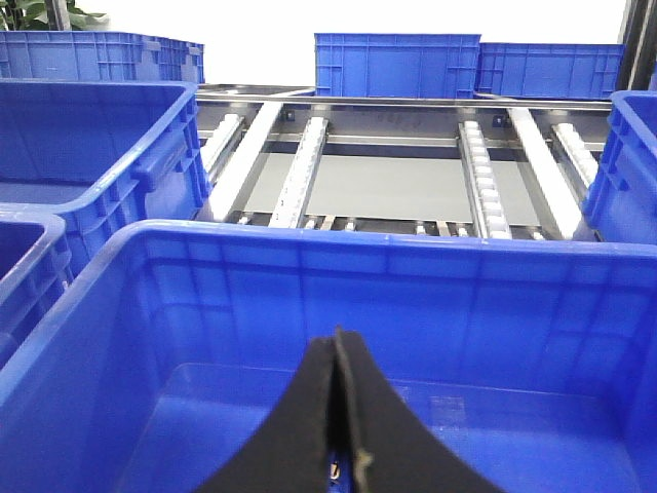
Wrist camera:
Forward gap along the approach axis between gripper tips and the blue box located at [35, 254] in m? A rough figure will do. approximately 0.25 m
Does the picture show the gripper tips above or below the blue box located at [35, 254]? below
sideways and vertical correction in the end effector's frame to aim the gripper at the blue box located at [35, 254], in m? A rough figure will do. left: 0.22 m and down: 0.08 m
